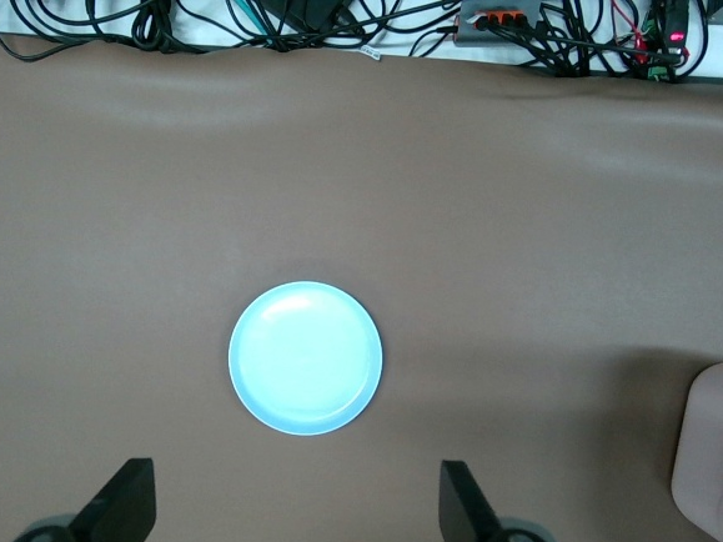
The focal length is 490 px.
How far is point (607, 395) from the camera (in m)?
0.586
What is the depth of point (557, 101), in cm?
59.5
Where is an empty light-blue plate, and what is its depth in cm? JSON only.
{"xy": [305, 357], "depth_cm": 59.6}
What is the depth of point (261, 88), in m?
0.610
